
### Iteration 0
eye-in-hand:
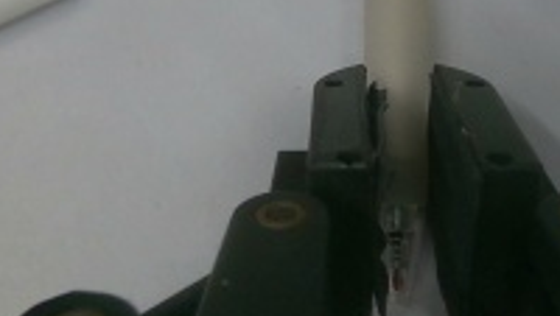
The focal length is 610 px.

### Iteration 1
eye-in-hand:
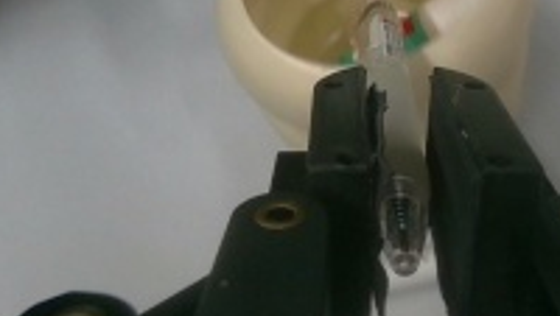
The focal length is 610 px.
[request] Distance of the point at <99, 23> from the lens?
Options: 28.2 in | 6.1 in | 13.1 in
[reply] 13.1 in
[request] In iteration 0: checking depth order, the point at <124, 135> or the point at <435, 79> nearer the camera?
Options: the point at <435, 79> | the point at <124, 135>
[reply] the point at <435, 79>
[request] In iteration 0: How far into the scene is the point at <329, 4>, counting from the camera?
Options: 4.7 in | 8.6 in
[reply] 4.7 in
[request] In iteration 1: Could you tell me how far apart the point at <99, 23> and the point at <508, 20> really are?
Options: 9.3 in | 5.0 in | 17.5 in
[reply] 9.3 in
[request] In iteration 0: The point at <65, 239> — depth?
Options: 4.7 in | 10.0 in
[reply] 4.7 in
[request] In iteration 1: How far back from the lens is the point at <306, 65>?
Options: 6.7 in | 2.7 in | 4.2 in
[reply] 6.7 in
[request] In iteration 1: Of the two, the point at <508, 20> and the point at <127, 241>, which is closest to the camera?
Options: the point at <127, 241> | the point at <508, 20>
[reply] the point at <508, 20>
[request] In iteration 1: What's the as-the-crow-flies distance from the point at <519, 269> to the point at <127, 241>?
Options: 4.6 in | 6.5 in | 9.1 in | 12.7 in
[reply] 9.1 in
